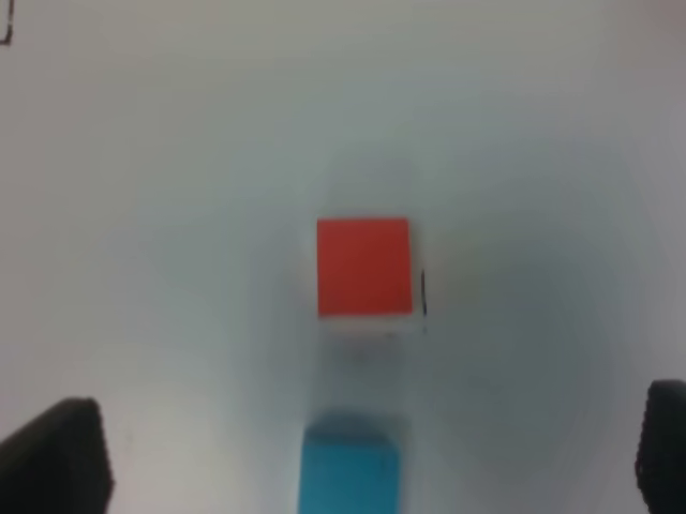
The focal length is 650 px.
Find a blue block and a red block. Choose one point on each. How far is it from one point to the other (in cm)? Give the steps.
Blue block: pixel (351, 469), depth ~ 26.2 cm
Red block: pixel (366, 268), depth ~ 27.2 cm
Difference across the image ~ 8.0 cm
Depth difference = 27.2 - 26.2 = 1.0 cm
Straight-line distance = sqrt(difference across the image**2 + depth difference**2) = sqrt(8.0**2 + 1.0**2) = 8.1 cm
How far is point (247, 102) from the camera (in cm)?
32.3
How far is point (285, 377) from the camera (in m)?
0.30
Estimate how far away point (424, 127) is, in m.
0.33
